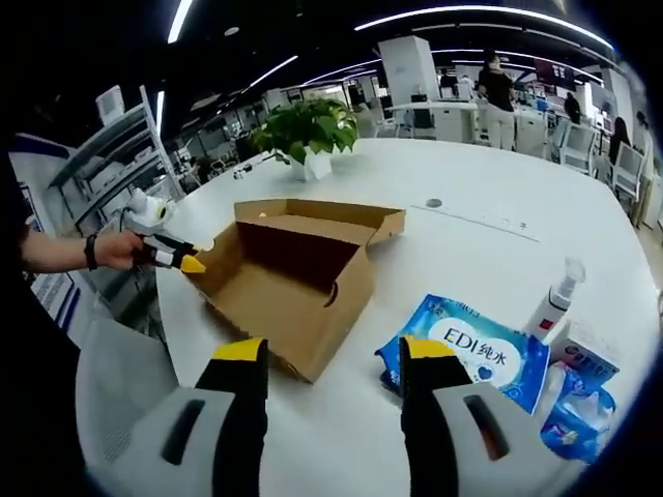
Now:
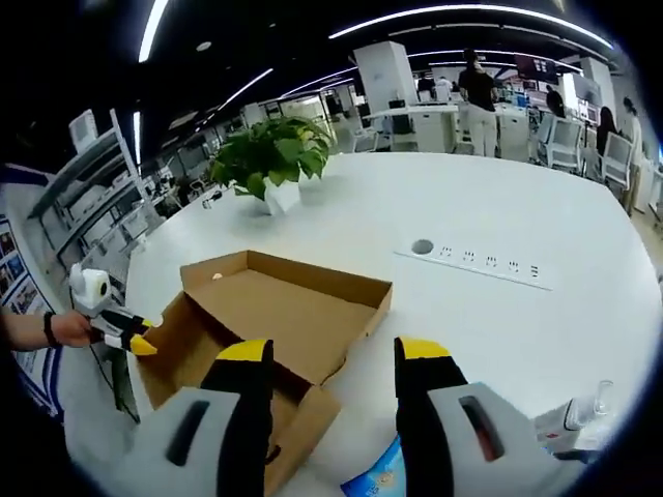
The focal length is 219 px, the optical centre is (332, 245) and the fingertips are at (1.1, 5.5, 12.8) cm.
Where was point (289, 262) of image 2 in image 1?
[324, 203]
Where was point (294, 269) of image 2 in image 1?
[327, 208]
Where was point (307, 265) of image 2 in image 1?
[338, 204]
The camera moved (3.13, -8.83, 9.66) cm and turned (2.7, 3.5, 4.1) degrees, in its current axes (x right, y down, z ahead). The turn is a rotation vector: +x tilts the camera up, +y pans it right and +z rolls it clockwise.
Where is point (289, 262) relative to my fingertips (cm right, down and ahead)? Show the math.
Match in image 1: (324, 203)
Lens distortion: small
Corrected for the turn = (324, 203) rotated by (-2.7, -3.5, -4.1) degrees = (308, 215)
Shift in y = 215 - 262 = -47 px
Pixels from centre = 215 - 245 = -30 px
Depth = (focal length * move down - pixels from centre * move ahead) / shift = (219 * (-8.83) - (-30) * 9.66) / (-47) = (-1933.77 - (-289.8)) / (-47) = -1643.97 / (-47) = 35.0 cm
Right of the camera = (x - centre x) * depth / focal length = (289 - 332) * 35.0 / 219 = -6.9 cm
Down from the camera = (y - centre y) * depth / focal length = (262 - 245) * 35.0 / 219 = 2.7 cm
Offset = (right, down, depth) - fingertips = (-6.9, 2.7, 35.0) - (1.1, 5.5, 12.8) = (-8.0, -2.8, 22.2) cm
If I closed now, would that point be between the fingertips? no
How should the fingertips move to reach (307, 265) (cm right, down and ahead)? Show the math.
Match in image 1: (338, 204)
Lens distortion: small
Corrected for the turn = (338, 204) rotated by (-2.7, -3.5, -4.1) degrees = (322, 215)
Shift in y = 215 - 265 = -50 px
Pixels from centre = 215 - 245 = -30 px
Depth = (focal length * move down - pixels from centre * move ahead) / shift = (219 * (-8.83) - (-30) * 9.66) / (-50) = (-1933.77 - (-289.8)) / (-50) = -1643.97 / (-50) = 32.9 cm
Right of the camera = (x - centre x) * depth / focal length = (307 - 332) * 32.9 / 219 = -3.8 cm
Down from the camera = (y - centre y) * depth / focal length = (265 - 245) * 32.9 / 219 = 3.0 cm
Offset = (right, down, depth) - fingertips = (-3.8, 3.0, 32.9) - (1.1, 5.5, 12.8) = (-4.9, -2.5, 20.1) cm
If I closed now, would that point be between the fingertips? no
